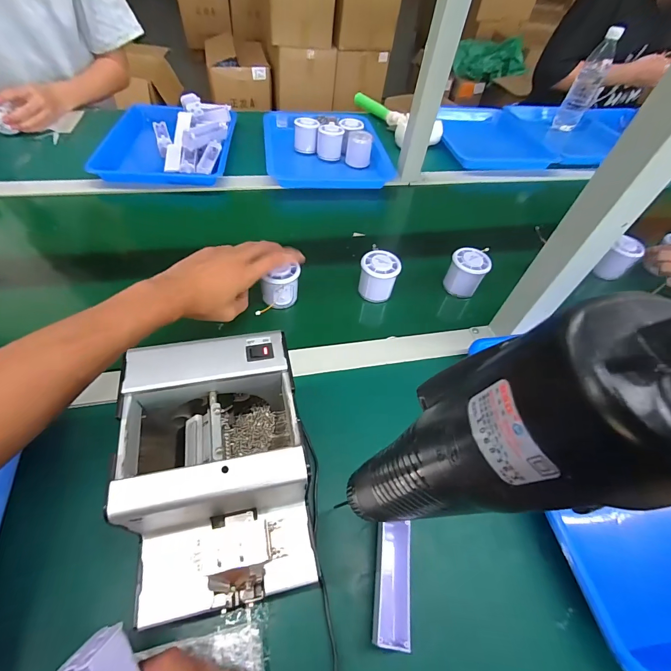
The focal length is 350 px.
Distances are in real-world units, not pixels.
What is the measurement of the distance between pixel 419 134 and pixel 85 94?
0.894m

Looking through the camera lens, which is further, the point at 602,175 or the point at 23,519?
the point at 602,175

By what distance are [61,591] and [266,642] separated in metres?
0.184

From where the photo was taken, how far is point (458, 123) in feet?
3.626

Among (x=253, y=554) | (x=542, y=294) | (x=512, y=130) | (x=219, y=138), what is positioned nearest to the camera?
(x=253, y=554)

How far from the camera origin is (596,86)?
1.023m

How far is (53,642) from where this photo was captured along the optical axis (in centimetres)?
27.8

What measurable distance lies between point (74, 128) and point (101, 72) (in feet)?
0.816

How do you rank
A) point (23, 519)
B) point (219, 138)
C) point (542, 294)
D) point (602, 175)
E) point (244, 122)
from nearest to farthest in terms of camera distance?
point (23, 519) → point (602, 175) → point (542, 294) → point (219, 138) → point (244, 122)

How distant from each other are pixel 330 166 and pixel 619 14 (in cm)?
130.8

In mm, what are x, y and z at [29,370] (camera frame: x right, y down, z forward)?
(-243, 27, 266)

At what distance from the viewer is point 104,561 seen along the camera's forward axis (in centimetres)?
32.0

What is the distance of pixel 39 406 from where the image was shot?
0.264m

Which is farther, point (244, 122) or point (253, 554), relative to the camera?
point (244, 122)

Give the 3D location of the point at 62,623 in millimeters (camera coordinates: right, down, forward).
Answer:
(-232, 244, 285)

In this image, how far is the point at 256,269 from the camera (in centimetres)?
41.8

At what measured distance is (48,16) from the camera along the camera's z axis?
804mm

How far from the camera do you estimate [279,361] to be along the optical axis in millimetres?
271

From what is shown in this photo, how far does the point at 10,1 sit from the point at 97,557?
1.212 meters

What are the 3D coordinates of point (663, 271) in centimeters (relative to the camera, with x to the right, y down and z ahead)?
(58.7, -11.6, 64.2)

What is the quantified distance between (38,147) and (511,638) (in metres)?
1.141

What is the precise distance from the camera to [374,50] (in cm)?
229.5

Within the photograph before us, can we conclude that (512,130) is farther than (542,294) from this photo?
Yes
